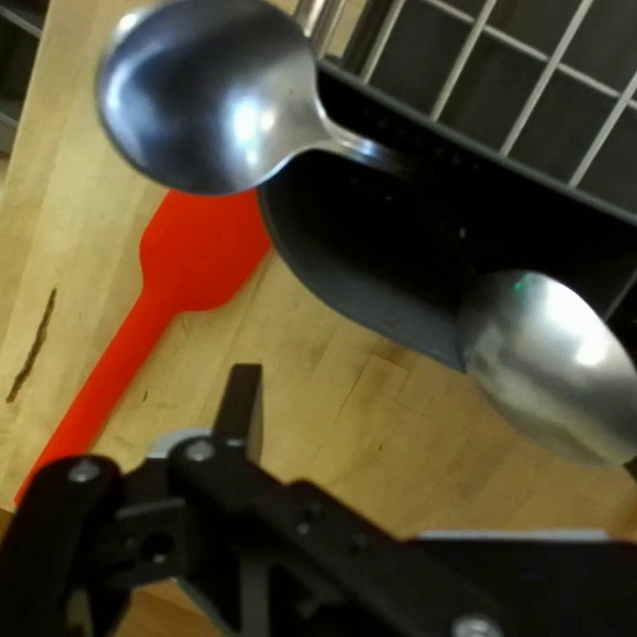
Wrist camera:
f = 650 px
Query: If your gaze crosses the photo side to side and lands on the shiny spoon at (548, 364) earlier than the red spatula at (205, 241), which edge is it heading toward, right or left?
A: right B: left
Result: B
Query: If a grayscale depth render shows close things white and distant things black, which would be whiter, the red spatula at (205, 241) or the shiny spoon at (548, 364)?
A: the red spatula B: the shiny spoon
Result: B
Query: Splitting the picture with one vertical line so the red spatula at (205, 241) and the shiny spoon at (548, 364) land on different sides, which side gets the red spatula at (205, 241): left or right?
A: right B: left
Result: B
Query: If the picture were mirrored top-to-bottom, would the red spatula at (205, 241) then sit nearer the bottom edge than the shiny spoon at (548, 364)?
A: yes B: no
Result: A
